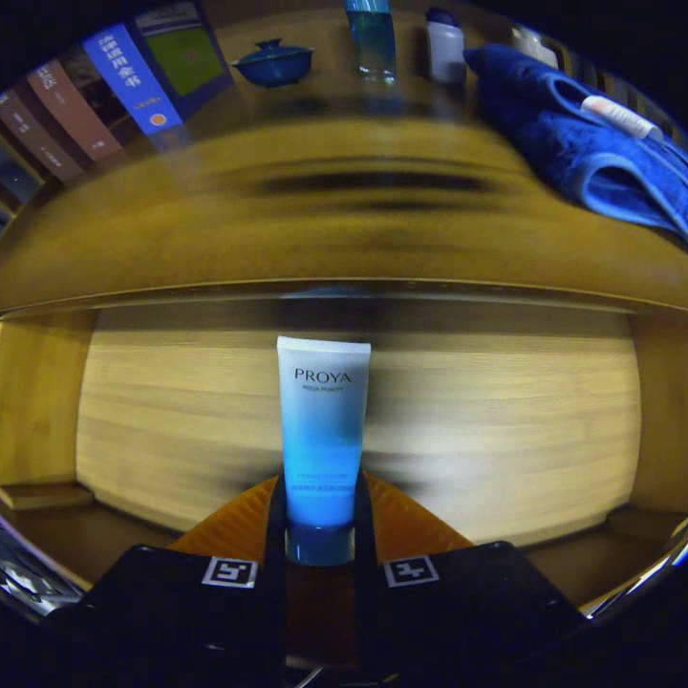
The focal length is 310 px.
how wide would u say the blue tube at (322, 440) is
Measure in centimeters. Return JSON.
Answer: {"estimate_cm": 2.9}
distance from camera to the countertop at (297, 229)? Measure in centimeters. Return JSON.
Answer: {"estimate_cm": 10.0}
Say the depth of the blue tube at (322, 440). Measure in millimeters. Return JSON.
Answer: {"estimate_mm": 104}
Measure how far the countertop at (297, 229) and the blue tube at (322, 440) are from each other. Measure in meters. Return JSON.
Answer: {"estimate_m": 0.083}
